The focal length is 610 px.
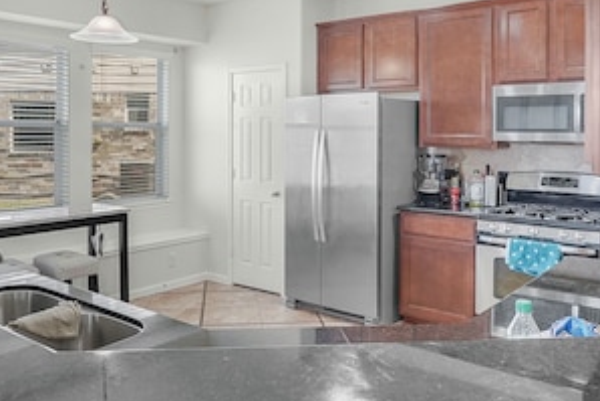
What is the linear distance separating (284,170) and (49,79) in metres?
2.05

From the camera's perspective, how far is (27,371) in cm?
76

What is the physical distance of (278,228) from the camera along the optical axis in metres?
5.28

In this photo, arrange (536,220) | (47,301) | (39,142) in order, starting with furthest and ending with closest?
(39,142) → (536,220) → (47,301)

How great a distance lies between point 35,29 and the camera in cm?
451

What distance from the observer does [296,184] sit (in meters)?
4.86

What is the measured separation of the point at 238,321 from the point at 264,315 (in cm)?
24

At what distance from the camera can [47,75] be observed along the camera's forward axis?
185 inches

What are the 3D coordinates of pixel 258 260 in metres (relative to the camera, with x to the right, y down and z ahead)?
(-0.38, 0.52, 5.46)

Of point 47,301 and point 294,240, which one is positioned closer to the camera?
point 47,301

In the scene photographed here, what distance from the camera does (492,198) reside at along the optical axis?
457 centimetres

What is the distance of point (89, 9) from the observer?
451 centimetres

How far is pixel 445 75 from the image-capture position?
4.49 metres

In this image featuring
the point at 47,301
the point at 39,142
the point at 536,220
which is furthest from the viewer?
the point at 39,142

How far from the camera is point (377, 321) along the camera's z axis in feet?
15.0

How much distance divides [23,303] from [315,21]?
3.55 metres

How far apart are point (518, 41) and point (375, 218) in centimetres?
157

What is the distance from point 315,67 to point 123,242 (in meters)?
2.17

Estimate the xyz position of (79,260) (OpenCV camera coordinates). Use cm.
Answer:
(-137, 36, 374)

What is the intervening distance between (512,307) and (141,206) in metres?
4.15

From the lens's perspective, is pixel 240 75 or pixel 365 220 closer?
pixel 365 220

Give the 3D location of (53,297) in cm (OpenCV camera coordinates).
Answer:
(-93, 36, 229)

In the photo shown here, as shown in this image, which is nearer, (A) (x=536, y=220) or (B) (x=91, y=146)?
(A) (x=536, y=220)
